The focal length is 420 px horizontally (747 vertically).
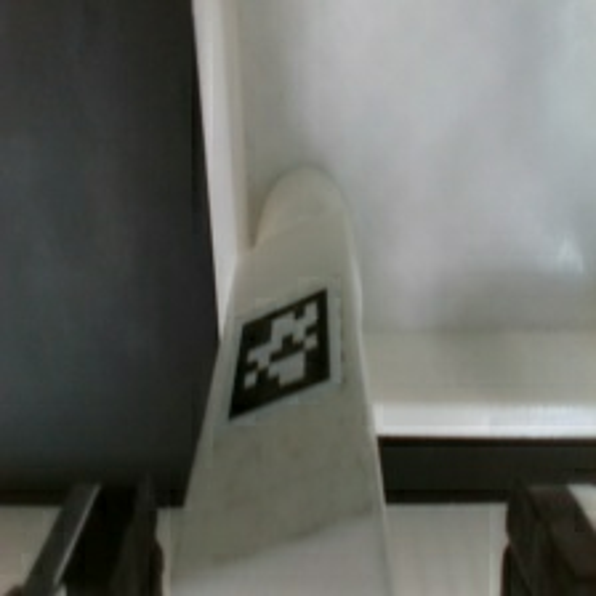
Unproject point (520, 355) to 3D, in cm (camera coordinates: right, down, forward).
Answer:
(7.4, 1.2, 14.4)

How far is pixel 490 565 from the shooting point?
0.548ft

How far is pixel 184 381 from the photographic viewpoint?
0.544ft

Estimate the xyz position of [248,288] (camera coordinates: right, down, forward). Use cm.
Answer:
(-1.3, -0.1, 10.5)

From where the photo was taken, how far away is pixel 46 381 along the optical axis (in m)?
0.168

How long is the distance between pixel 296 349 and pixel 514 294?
0.331 feet

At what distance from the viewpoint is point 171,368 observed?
6.47 inches

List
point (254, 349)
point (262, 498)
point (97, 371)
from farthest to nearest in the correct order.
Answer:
point (97, 371) > point (254, 349) > point (262, 498)

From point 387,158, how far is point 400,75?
15 mm

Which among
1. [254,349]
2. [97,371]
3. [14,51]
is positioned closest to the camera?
[254,349]

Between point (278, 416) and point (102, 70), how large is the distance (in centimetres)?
10.0

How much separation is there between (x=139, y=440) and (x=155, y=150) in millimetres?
71

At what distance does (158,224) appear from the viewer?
149mm

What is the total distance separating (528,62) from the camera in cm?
13.0

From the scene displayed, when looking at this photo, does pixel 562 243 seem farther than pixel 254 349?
Yes

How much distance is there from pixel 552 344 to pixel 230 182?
0.116m

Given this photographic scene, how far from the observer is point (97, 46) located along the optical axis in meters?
0.133

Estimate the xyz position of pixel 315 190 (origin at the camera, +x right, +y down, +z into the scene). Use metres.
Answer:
(0.004, -0.018, 0.130)

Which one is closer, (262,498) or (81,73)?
(262,498)

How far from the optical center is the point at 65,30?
0.434 ft

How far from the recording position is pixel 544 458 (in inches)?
6.69

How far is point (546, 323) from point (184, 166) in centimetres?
13.2

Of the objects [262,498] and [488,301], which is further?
[488,301]
